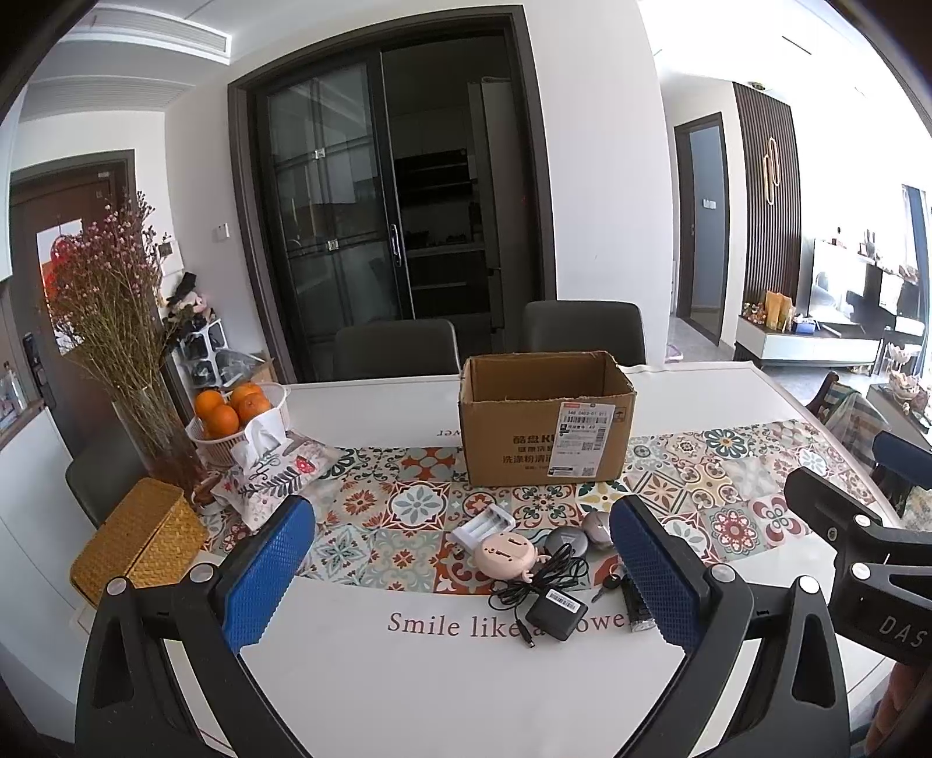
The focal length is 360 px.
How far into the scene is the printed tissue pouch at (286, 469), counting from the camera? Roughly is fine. Around 0.53 meters.
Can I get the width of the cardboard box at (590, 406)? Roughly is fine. Around 0.23 meters.
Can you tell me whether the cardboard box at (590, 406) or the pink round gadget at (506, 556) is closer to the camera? The pink round gadget.
